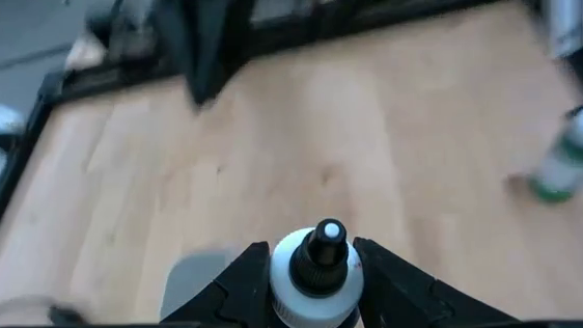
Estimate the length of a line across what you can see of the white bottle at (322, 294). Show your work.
True size ≈ 2.3 cm
Edges: (273, 292), (360, 296)
Size in the image = √((360 - 273)² + (296 - 292)²) = 87 px
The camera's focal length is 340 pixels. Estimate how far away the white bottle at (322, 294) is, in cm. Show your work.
Distance = focal length · true size / size in the image = 340 · 2.3 / 87 = 9.0 cm
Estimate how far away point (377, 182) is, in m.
0.345
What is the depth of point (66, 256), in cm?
40.3
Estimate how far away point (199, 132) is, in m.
0.454
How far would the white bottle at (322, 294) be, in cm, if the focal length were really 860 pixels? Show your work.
Distance = focal length · true size / size in the image = 860 · 2.3 / 87 = 22.7 cm
